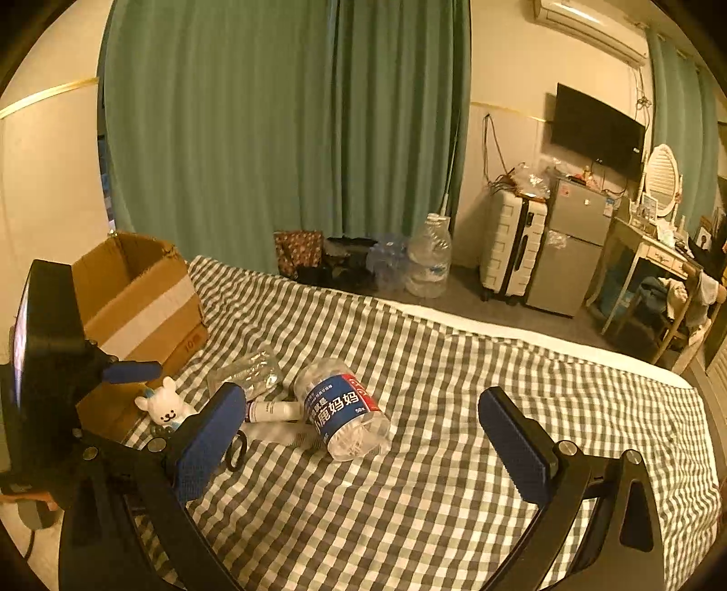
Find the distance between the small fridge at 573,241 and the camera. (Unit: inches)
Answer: 45.0 inches
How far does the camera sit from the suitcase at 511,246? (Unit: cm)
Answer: 129.4 centimeters
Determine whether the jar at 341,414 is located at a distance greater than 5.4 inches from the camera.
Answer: yep
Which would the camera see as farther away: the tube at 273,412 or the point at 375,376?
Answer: the point at 375,376
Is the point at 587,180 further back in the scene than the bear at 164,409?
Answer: yep
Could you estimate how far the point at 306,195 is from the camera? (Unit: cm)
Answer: 166.2 centimeters
